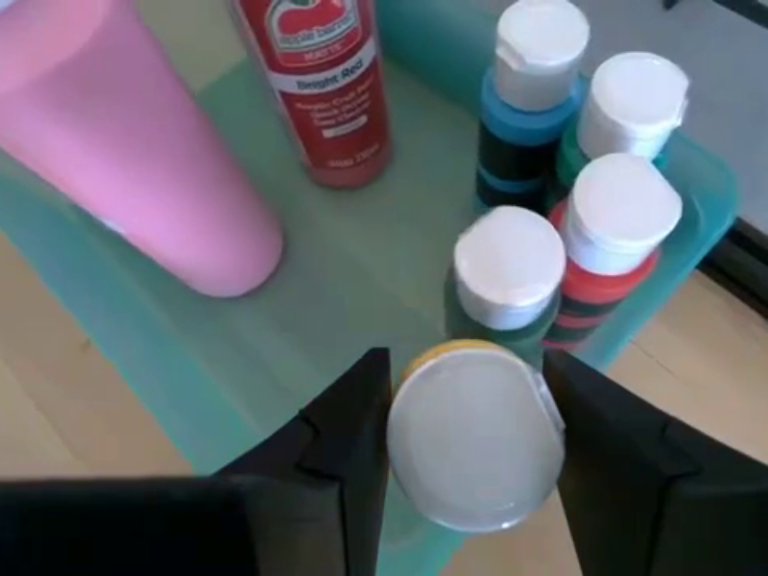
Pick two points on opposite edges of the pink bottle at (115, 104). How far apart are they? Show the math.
Actual span ≈ 4.8 cm
Opposite edges: (56, 186), (159, 45)
Apparent span = √((159 - 56)² + (186 - 45)²) = 175 px
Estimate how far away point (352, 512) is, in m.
0.066
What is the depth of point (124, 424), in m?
0.217
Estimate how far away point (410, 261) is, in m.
0.237
